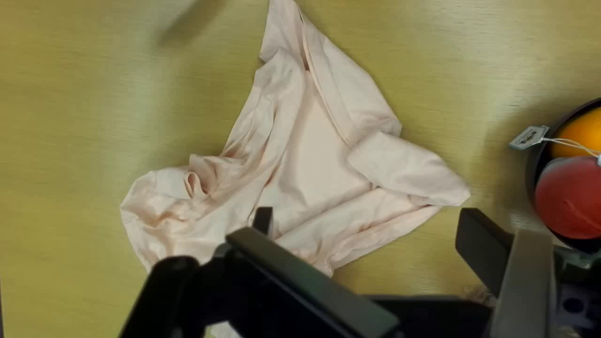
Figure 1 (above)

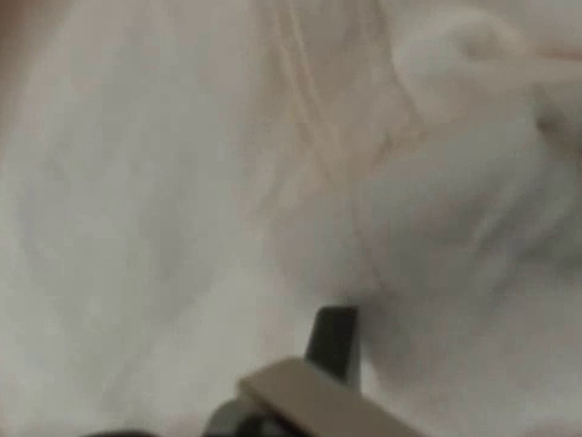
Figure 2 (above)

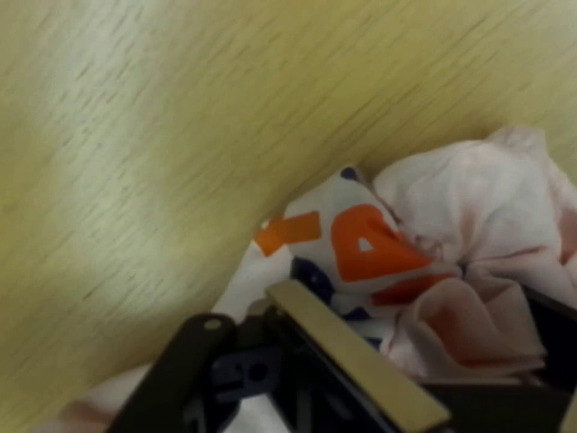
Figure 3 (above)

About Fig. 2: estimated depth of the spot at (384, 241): 16.9 cm
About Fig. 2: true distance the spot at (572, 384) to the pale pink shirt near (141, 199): 10.1 cm
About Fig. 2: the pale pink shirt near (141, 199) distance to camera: 20.1 cm
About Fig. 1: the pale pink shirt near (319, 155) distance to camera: 45.4 cm
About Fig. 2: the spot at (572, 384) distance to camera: 17.4 cm
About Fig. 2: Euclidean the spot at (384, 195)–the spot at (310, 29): 4.1 cm
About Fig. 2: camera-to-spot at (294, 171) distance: 18.7 cm
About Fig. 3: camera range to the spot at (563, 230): 13.4 cm
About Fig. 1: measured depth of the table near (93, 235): 53.6 cm
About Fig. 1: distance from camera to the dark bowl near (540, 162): 37.1 cm
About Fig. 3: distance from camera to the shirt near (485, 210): 13.0 cm
